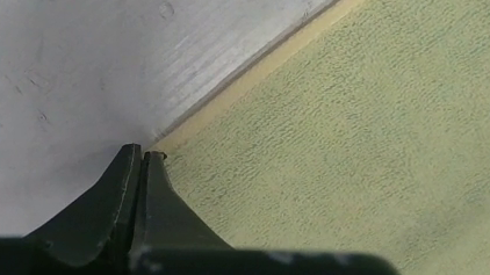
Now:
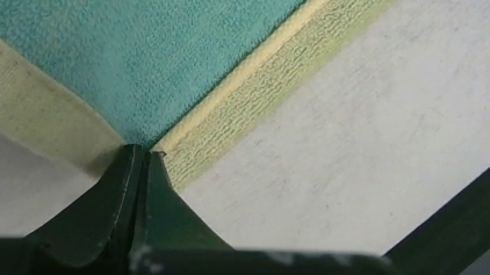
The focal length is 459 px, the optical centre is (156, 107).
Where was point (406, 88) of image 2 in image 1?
out of view
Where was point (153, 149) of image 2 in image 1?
moved
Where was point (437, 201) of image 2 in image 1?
out of view
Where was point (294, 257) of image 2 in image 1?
on the gripper
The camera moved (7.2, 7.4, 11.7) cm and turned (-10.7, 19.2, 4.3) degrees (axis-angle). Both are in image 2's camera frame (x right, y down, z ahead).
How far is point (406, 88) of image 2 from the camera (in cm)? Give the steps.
Same point in image 1: out of view, so can't triangulate
Depth: about 21.3 cm
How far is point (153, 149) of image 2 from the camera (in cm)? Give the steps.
Same point in image 1: it moved, so can't triangulate
Depth: about 15.7 cm
